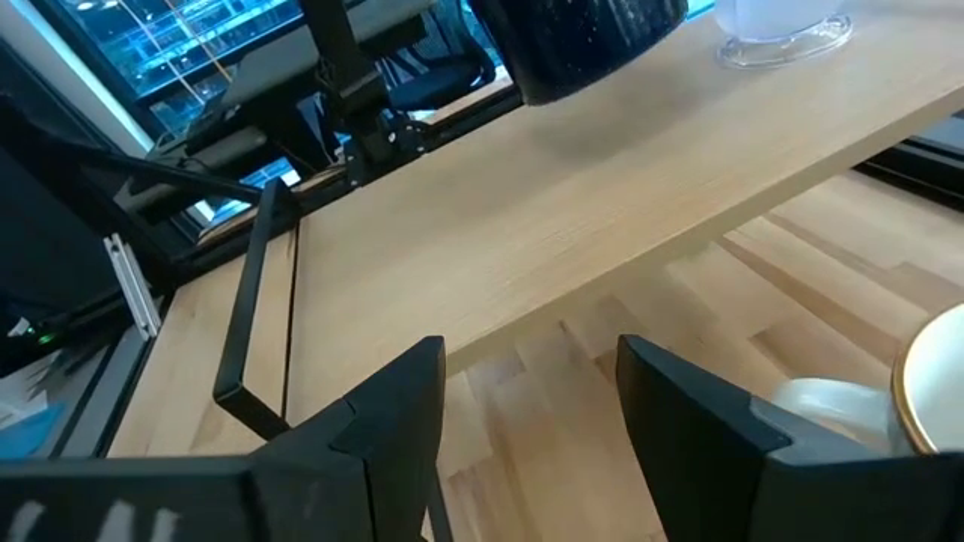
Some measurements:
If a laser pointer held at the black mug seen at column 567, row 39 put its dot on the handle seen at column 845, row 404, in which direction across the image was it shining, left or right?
right

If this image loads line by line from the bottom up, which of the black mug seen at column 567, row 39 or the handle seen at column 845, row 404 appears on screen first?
the handle

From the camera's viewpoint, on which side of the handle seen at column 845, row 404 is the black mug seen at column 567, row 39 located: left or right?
left

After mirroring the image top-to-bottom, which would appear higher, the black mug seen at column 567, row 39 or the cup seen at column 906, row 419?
the cup

